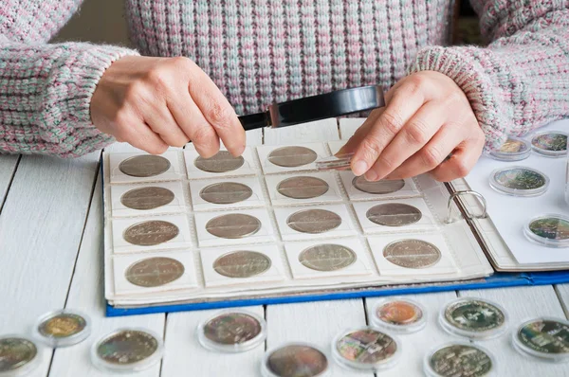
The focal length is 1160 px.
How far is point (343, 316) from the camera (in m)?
0.606
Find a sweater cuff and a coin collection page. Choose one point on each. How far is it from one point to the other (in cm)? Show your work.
Sweater cuff: at (78, 100), depth ≈ 73.4 cm
Coin collection page: at (271, 226), depth ≈ 67.8 cm
Difference across the image ≈ 14.5 cm
Depth difference = 73.4 - 67.8 = 5.6 cm
Total distance = sqrt(difference across the image^2 + depth difference^2) = sqrt(14.5^2 + 5.6^2) = 15.5 cm
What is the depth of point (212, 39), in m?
0.890
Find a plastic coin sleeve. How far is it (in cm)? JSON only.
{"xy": [127, 350], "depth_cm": 57.8}
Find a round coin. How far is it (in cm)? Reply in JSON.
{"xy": [365, 349], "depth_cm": 57.9}
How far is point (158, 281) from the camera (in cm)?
62.2
